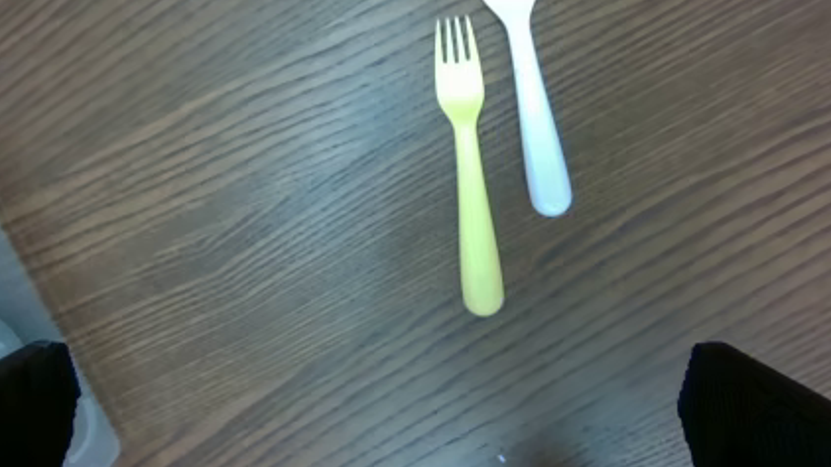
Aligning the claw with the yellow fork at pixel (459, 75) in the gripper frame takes 1.9 inches to the right and 1.5 inches down.
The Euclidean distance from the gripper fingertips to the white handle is 10.5 inches.
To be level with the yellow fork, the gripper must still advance 10.2 inches.
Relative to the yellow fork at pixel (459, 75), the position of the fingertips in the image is lower.
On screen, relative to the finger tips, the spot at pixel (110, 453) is lower.
